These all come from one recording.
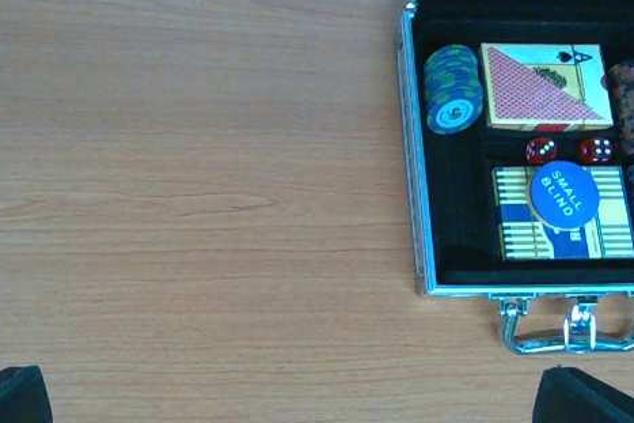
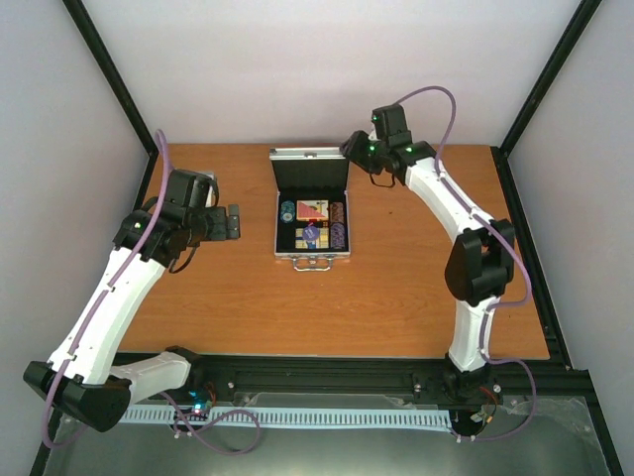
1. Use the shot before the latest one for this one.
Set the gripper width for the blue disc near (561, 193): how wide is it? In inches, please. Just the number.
1.9
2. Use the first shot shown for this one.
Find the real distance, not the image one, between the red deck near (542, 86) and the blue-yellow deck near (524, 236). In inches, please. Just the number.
4.5
